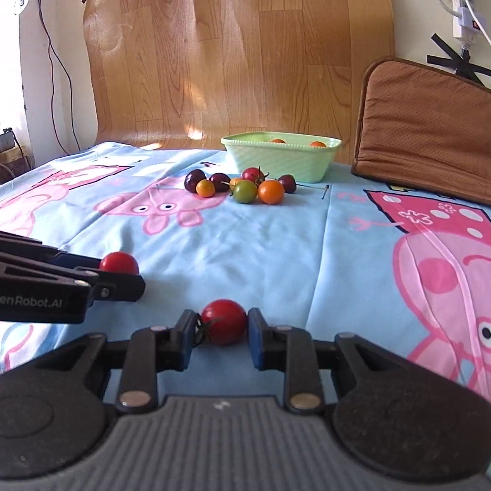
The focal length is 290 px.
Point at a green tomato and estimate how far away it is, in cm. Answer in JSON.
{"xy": [244, 192], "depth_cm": 31.4}
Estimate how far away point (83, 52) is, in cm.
63.3
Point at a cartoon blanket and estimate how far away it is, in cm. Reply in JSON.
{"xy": [429, 276], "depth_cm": 18.6}
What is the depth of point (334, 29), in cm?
39.6
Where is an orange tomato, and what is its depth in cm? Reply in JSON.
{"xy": [270, 192], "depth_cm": 30.6}
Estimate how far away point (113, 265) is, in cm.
18.8
